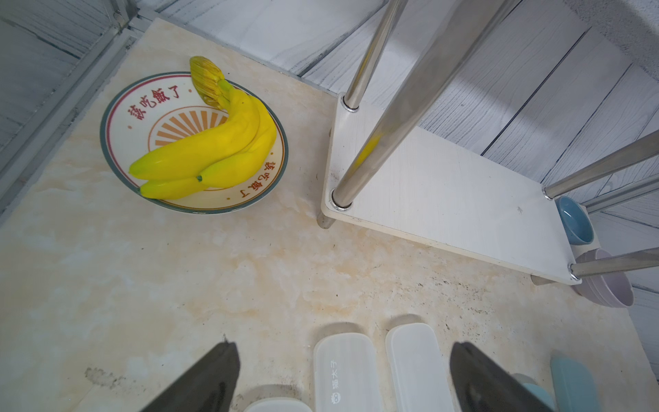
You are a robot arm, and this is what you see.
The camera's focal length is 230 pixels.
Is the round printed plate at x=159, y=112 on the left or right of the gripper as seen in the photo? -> left
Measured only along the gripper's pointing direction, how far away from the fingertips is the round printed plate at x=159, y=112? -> ~0.249 m
